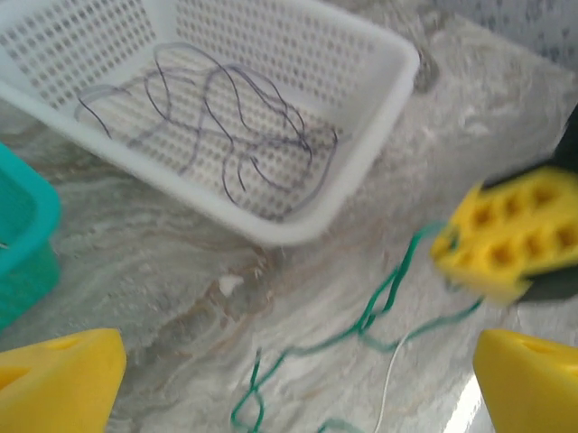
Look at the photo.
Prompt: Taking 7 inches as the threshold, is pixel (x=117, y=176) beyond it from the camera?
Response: Yes.

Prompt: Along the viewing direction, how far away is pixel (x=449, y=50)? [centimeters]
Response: 53 centimeters.

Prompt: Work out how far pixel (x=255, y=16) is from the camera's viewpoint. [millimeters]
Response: 395 millimeters.

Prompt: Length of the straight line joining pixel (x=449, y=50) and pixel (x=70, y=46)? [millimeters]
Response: 498 millimeters.

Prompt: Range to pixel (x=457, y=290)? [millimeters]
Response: 331 millimeters.

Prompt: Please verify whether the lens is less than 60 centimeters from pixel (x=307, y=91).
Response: Yes.

